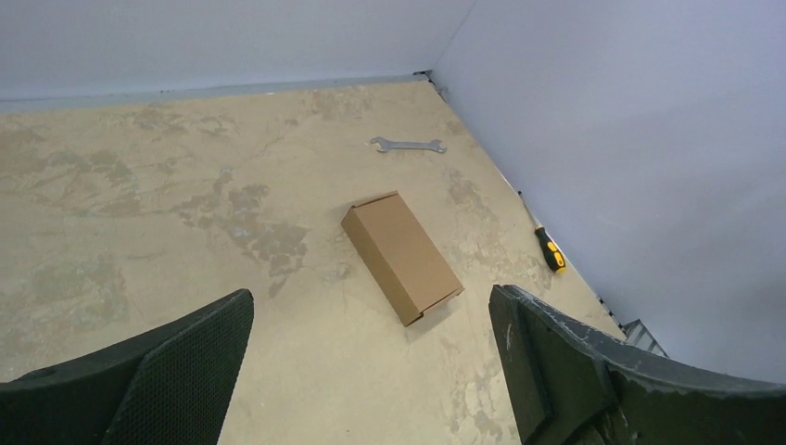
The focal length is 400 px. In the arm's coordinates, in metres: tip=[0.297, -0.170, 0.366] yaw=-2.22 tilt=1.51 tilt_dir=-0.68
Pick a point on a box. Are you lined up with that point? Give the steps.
Box: at (413, 273)
Spot straight below the gripper: (243, 444)
Offset right in the picture ~ 0.171 m
Offset up in the picture ~ 0.214 m
Picture right, in the arm's axes = (cos(yaw), sin(yaw)) = (cos(-2.22), sin(-2.22)) = (-0.605, -0.797)
Picture up, in the arm's axes = (-sin(yaw), cos(yaw)) = (0.797, -0.605)
Move = offset right * picture right + offset up * picture up = 0.171 * (-0.605, -0.797) + 0.214 * (0.797, -0.605) = (0.067, -0.266) m
Target = tip + move = (0.297, -0.170) + (0.067, -0.266) = (0.364, -0.436) m
Distance to move = sqrt(0.067**2 + (-0.266)**2) = 0.274 m
Lined up (within 0.02 m)? 0.274 >= 0.02, so no
